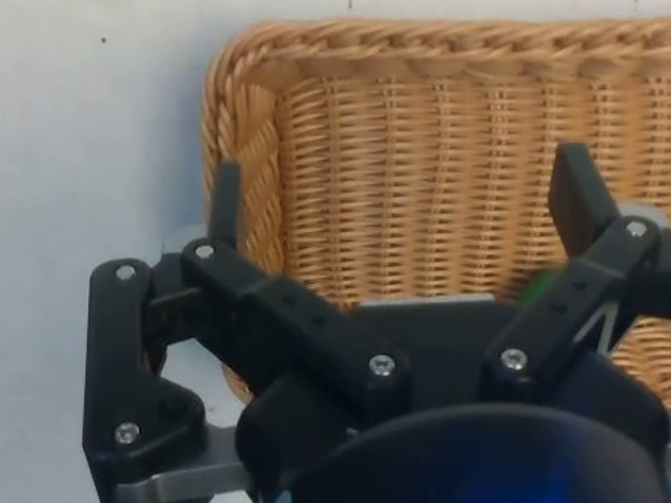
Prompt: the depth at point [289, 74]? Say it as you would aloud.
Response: Thirty-nine centimetres

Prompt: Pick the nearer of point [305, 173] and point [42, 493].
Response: Point [305, 173]

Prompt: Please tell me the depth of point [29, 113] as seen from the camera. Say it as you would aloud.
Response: Forty-three centimetres

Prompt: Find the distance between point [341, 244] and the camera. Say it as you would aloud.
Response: Forty-five centimetres

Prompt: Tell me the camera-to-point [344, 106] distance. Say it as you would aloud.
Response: Forty-one centimetres

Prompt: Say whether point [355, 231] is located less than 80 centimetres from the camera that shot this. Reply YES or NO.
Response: YES

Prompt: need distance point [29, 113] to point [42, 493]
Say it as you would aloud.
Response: Twenty-five centimetres

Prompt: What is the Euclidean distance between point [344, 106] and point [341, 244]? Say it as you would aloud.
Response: Seven centimetres

